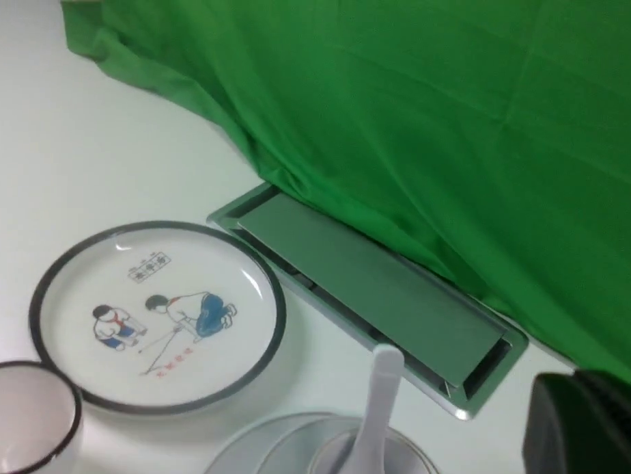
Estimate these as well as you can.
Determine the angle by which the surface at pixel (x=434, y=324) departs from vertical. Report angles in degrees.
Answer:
89 degrees
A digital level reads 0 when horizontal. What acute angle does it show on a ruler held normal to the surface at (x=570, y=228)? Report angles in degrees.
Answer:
1 degree
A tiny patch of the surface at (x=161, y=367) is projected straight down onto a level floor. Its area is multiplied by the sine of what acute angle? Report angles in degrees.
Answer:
88 degrees
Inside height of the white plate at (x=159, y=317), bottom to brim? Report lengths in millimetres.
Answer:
18 mm
